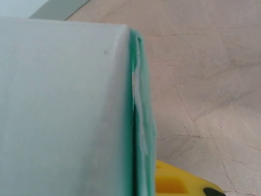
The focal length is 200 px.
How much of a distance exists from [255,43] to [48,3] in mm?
250

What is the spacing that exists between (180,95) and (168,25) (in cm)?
8.5

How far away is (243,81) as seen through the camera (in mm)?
198

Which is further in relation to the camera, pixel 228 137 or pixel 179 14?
pixel 179 14

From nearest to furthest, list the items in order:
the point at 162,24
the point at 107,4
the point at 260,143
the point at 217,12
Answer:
the point at 260,143 → the point at 217,12 → the point at 162,24 → the point at 107,4

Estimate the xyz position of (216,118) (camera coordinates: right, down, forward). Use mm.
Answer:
(86, 20, 203)

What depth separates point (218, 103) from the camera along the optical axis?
0.670 feet

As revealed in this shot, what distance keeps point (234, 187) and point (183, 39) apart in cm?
15.8

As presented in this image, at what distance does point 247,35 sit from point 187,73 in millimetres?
69

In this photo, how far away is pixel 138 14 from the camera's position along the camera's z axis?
0.251 m

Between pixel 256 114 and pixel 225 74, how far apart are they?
1.87 inches

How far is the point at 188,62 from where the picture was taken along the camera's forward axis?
221 millimetres

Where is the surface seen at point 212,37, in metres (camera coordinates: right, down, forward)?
(0.088, -0.065, 0.214)

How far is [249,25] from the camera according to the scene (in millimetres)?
203

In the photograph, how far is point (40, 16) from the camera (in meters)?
0.270

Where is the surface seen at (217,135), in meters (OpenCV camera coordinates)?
(0.086, 0.037, 0.201)

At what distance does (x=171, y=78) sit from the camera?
8.85 inches

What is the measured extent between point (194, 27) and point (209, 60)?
41 mm

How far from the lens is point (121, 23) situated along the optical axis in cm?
25.8

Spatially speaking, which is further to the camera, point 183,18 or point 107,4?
point 107,4

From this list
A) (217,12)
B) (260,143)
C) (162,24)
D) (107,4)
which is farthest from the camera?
(107,4)

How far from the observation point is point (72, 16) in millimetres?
289

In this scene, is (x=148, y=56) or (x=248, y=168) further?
(x=148, y=56)
